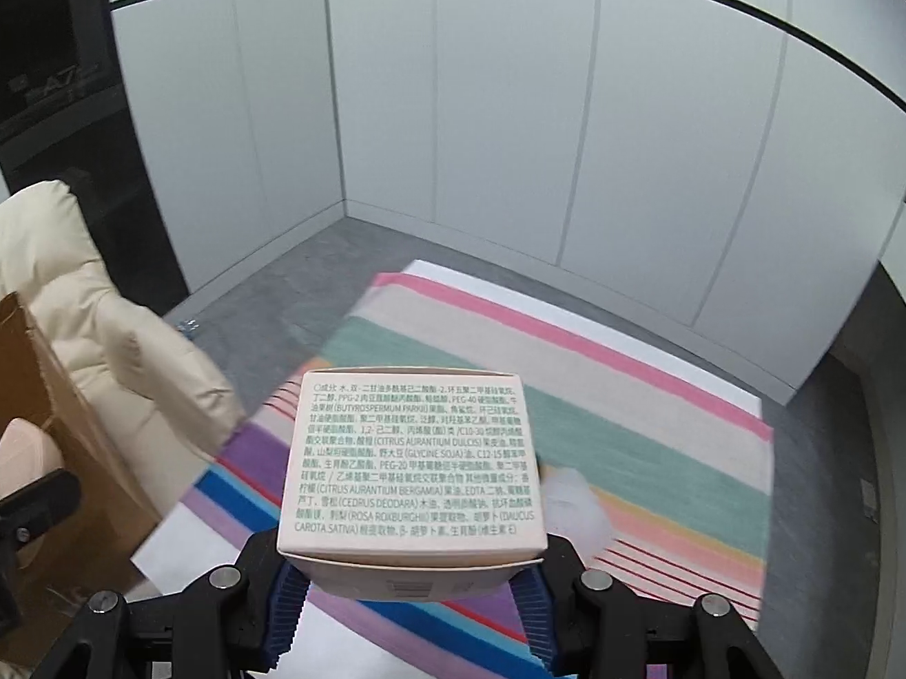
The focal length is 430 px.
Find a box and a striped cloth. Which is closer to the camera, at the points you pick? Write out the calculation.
Box: pixel (412, 489), depth ≈ 8.0 cm
Striped cloth: pixel (676, 462), depth ≈ 37.9 cm
Comparison: 8.0 < 37.9
Closer: box
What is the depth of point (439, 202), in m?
1.357
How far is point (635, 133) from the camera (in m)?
0.817
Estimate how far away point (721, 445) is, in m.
0.388
